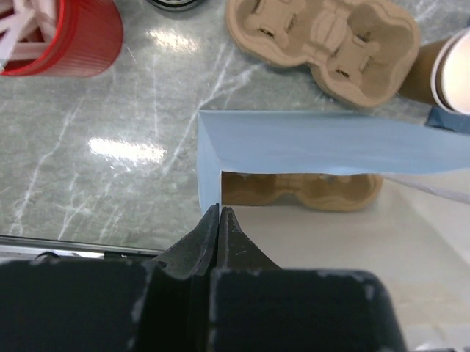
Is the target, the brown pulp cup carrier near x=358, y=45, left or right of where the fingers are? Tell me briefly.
Right, I think.
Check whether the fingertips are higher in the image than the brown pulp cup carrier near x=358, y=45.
No.
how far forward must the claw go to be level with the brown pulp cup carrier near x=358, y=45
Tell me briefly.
264 millimeters in the pointing direction.
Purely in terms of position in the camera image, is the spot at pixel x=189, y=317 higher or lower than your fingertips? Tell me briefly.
The spot at pixel x=189, y=317 is lower in the camera image.
